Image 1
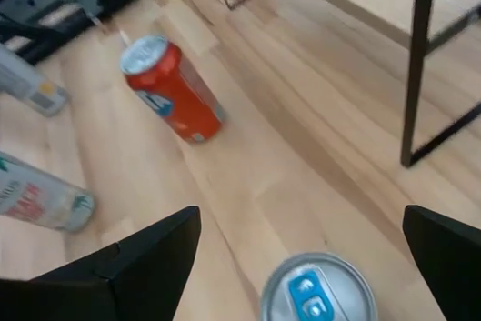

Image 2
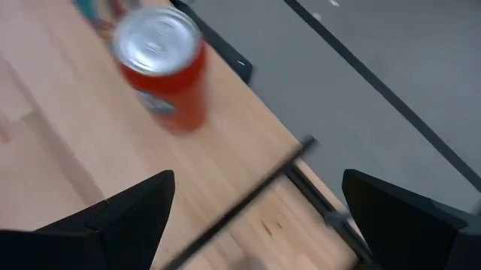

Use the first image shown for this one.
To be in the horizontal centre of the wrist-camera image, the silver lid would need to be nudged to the right.
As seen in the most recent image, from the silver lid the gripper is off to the right.
